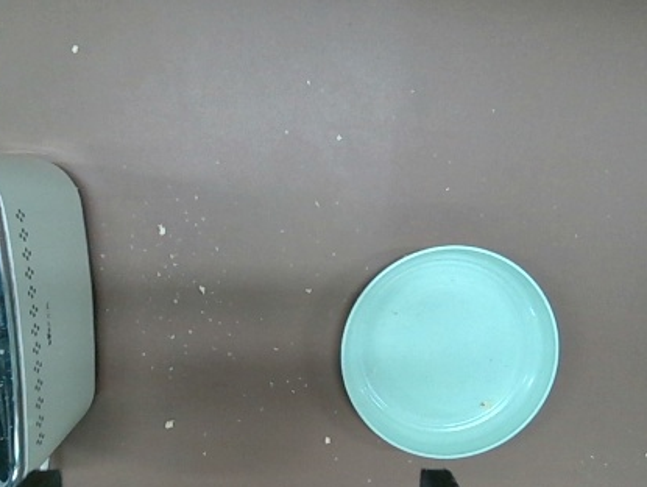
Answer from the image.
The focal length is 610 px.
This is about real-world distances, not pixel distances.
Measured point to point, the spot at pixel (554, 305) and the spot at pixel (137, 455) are 16.5 in apart.
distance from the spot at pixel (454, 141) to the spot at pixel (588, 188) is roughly 5.2 in
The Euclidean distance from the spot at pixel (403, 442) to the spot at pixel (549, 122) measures 12.7 in.
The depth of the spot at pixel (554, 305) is 22.9 in.
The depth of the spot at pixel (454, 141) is 22.0 in.
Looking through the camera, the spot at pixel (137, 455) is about 22.2 in away.
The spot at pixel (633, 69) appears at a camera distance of 22.2 in.
